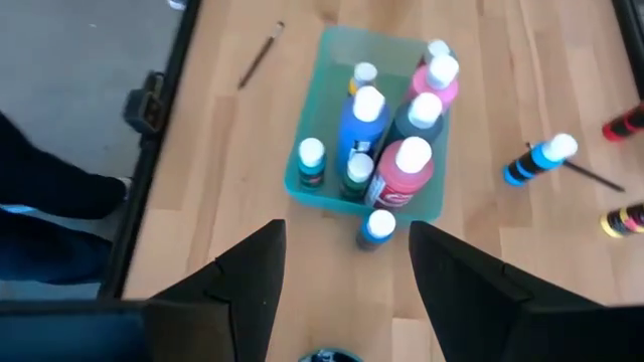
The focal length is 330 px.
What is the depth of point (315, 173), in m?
0.382
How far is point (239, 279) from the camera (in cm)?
6.7
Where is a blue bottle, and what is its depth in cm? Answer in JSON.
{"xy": [365, 110], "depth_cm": 30.7}
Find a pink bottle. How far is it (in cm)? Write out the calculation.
Location: (406, 166)
Opposite edges: (378, 165), (424, 183)
Span in pixels = √((424 - 378)² + (183 - 165)²) = 49 px
Real span ≈ 4.6 cm
Depth = focal length × real span / span in pixels = 330 × 4.6 / 49 = 31.0 cm
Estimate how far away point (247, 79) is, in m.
0.502
